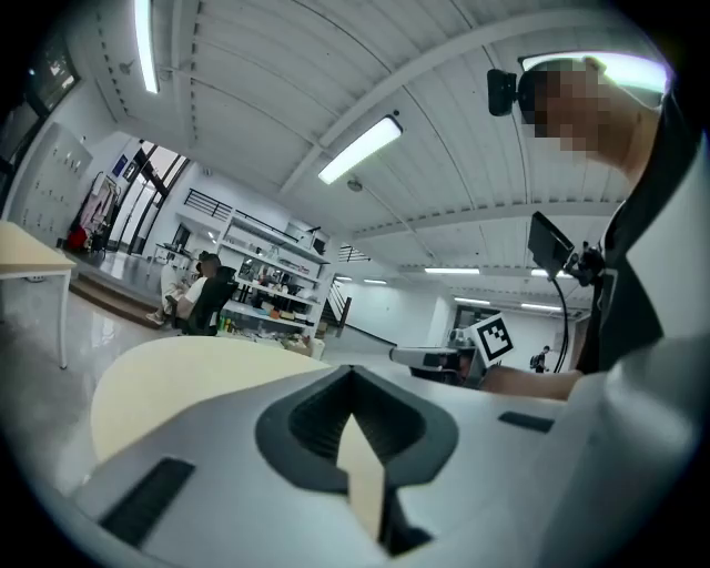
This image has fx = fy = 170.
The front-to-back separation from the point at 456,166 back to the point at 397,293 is 4.05 m.
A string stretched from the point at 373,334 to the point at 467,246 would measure 4.02 m.
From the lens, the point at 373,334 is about 5.67 m away.
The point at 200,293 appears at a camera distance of 1.32 m.
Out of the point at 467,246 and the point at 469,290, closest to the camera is the point at 467,246.
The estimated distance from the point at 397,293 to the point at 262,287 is 4.24 m.
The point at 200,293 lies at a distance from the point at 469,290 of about 6.36 m.
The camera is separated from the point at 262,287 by 2.39 m.
